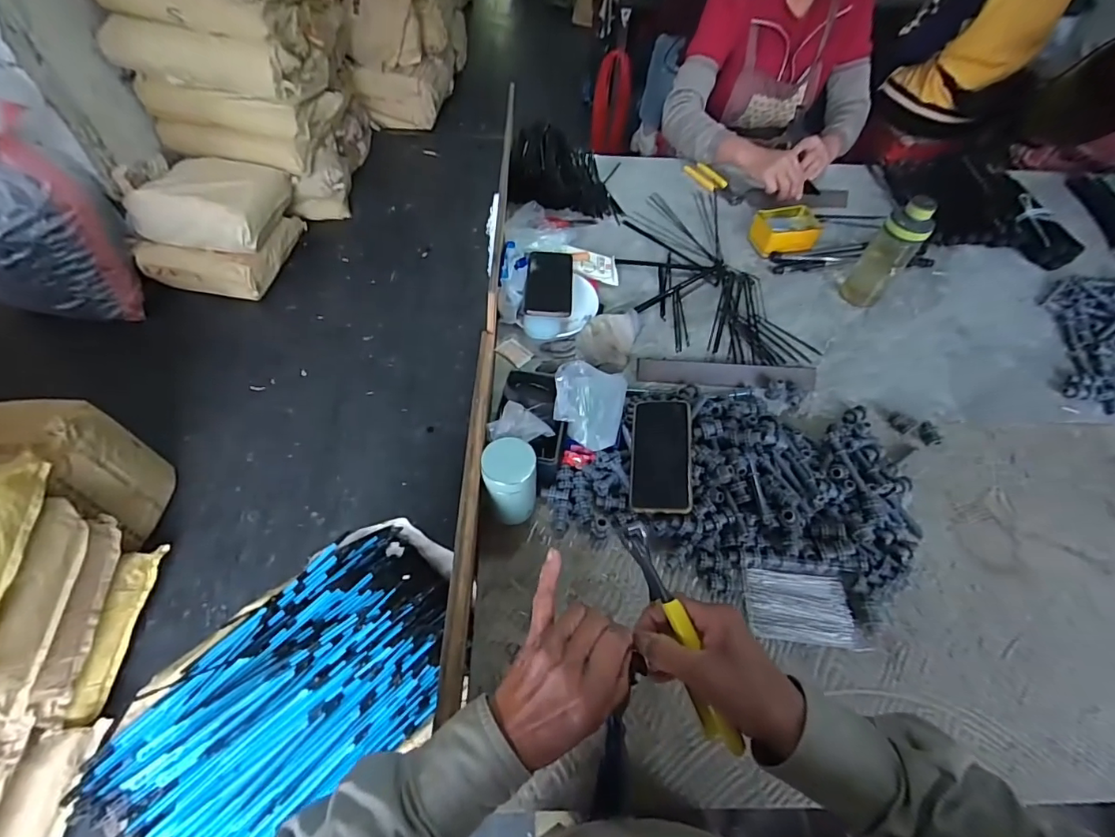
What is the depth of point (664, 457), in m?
0.648
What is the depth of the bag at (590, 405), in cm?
68.0
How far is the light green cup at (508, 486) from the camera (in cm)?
62.0
